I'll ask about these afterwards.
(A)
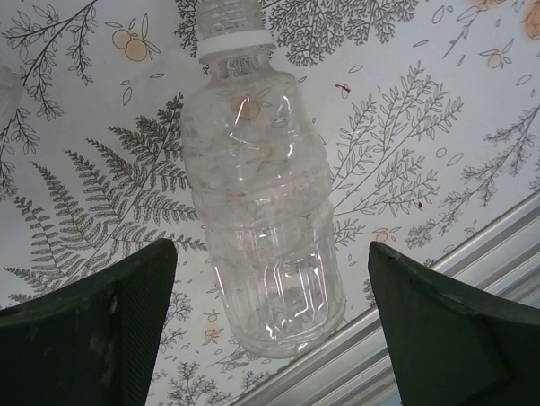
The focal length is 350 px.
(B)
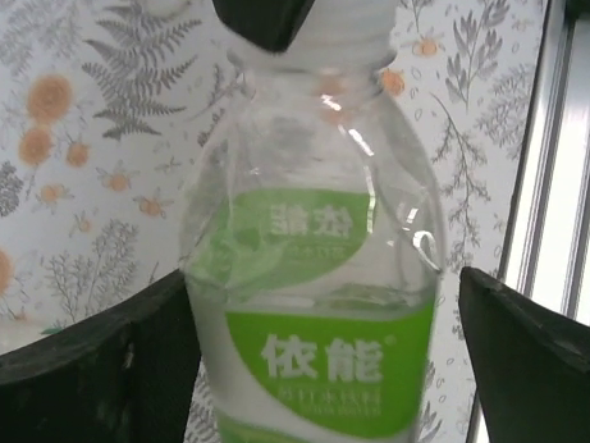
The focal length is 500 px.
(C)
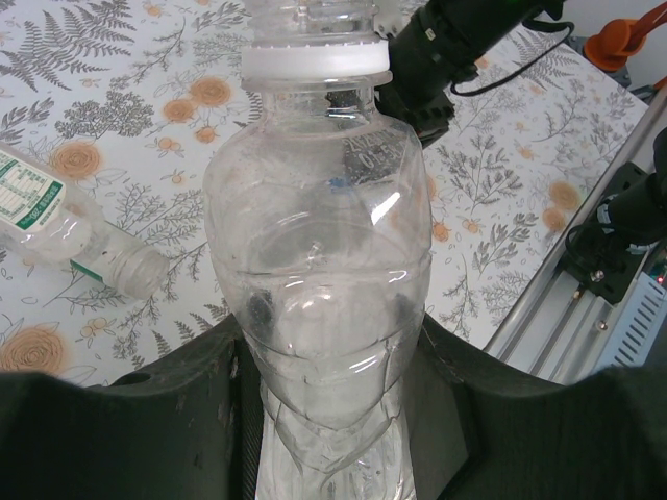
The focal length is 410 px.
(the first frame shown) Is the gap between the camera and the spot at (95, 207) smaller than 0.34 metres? Yes.
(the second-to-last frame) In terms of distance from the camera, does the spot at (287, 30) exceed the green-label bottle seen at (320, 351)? No.
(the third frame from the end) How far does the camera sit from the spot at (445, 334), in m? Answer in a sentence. The depth of the spot at (445, 334) is 0.082 metres.
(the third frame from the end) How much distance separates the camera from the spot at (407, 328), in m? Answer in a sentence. The depth of the spot at (407, 328) is 0.105 metres.
